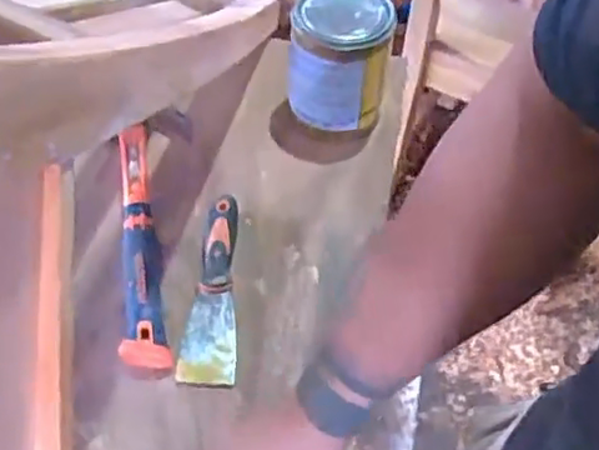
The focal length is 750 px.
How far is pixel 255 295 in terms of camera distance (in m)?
0.702

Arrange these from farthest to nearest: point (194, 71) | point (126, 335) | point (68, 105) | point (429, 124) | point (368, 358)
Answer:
point (429, 124), point (126, 335), point (194, 71), point (368, 358), point (68, 105)

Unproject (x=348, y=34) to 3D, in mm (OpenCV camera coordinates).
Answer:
(48, -186, 741)

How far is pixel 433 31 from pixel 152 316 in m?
0.958

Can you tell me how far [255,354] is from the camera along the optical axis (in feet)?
2.174

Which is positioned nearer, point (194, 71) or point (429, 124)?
point (194, 71)

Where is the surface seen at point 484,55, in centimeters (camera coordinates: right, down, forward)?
(35.5, -32.5, 146.4)

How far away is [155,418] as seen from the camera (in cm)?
63.3

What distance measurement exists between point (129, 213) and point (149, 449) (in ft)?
0.743

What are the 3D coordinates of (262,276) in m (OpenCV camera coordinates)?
(-0.035, 0.049, 0.712)

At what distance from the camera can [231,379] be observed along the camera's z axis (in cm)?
64.2

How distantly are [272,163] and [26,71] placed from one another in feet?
1.591

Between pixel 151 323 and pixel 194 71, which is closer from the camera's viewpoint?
pixel 194 71

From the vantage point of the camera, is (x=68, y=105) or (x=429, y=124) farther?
(x=429, y=124)

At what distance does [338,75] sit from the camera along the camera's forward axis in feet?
2.542

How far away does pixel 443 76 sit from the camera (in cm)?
148.4

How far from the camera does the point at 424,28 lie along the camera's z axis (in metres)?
1.378

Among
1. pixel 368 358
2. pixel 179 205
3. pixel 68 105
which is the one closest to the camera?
pixel 68 105

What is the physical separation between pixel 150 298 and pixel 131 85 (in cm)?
26.8

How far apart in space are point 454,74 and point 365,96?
742 millimetres

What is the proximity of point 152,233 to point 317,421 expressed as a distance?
31.3 cm

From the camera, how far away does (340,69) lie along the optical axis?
769 millimetres

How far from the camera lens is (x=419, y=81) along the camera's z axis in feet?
4.852
